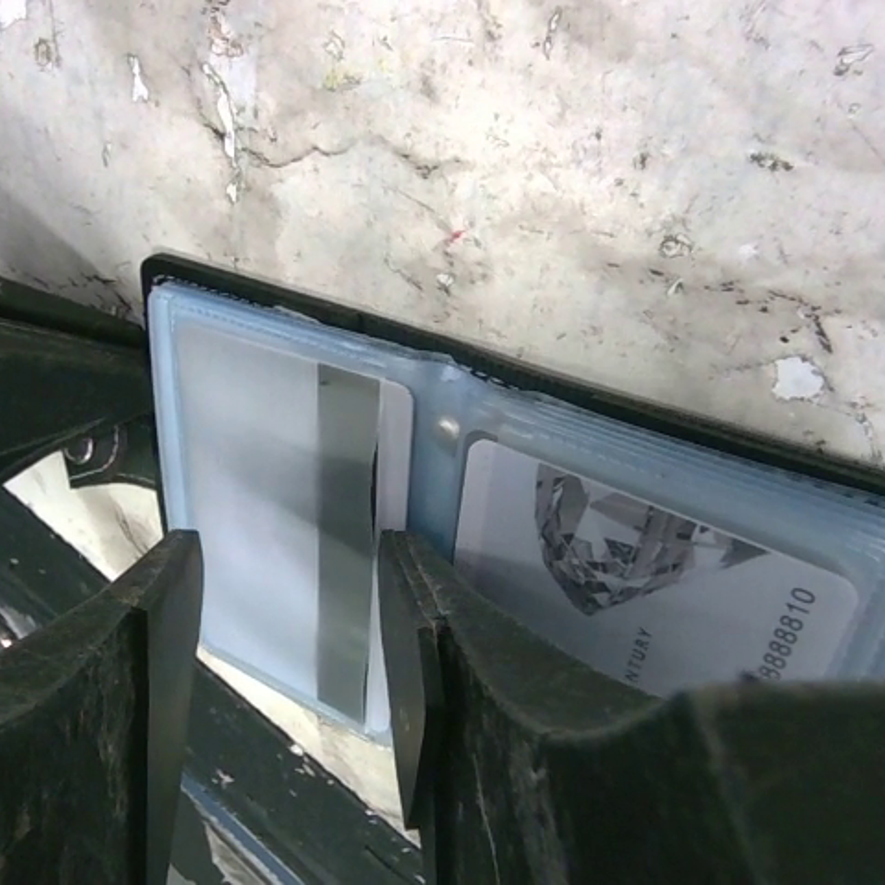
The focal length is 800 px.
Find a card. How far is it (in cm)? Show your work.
Location: (666, 600)
Edges: (460, 524), (830, 666)
Span in pixels = sqrt((830 - 460)**2 + (666 - 524)**2) = 396 px
Physical span ~ 5.4 cm
Depth = focal length * physical span / span in pixels = 800 * 5.4 / 396 = 10.9 cm
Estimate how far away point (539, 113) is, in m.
0.108
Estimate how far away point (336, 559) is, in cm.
16.0
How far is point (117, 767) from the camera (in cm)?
8.3
